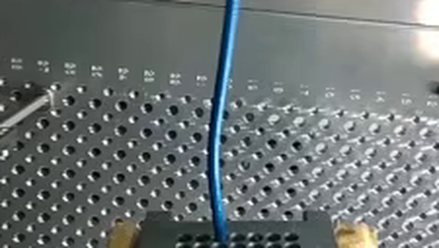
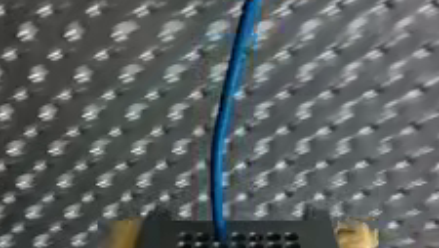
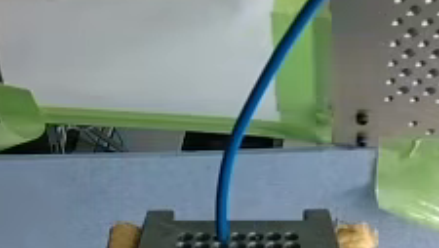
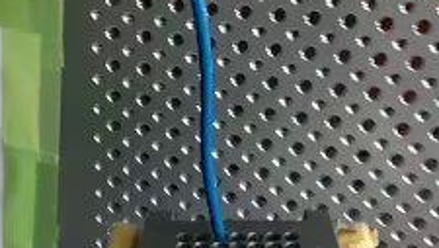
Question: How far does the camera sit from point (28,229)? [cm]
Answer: around 42.1 centimetres

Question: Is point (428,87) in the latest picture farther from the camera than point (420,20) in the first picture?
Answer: no

